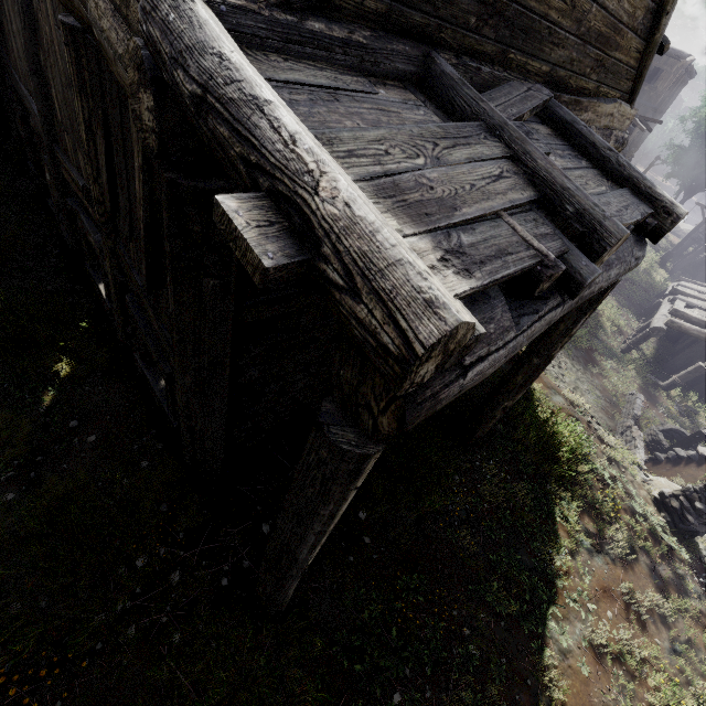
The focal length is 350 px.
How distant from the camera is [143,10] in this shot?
6.17 feet

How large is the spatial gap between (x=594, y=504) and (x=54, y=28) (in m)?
10.8

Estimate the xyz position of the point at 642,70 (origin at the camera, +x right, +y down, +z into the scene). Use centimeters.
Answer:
(477, -467, 582)

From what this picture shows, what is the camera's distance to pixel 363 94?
255cm

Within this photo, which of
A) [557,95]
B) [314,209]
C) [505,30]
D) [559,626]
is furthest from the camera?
[559,626]

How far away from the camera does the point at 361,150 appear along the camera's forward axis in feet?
6.75

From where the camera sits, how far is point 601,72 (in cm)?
524

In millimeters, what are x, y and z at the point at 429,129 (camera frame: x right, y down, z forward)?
(543, -1582, 2500)

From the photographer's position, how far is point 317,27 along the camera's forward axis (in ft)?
7.84

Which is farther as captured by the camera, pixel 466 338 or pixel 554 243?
pixel 554 243

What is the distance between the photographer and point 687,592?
6.35 meters

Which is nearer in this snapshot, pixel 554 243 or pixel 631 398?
pixel 554 243

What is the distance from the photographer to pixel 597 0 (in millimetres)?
3980

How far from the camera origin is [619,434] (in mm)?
12422

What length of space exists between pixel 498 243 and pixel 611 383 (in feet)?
53.7

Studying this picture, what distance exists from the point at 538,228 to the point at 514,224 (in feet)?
0.99

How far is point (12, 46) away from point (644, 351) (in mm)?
24896

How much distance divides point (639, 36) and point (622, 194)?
3372 mm

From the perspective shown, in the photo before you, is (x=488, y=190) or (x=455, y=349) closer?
(x=455, y=349)

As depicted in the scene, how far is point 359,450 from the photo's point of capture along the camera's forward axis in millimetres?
1911

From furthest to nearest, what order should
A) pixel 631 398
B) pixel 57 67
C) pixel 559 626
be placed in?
pixel 631 398, pixel 559 626, pixel 57 67

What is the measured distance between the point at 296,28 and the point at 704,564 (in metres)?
10.8

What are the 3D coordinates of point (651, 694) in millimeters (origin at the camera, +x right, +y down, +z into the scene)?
(4230, 4840, 5004)
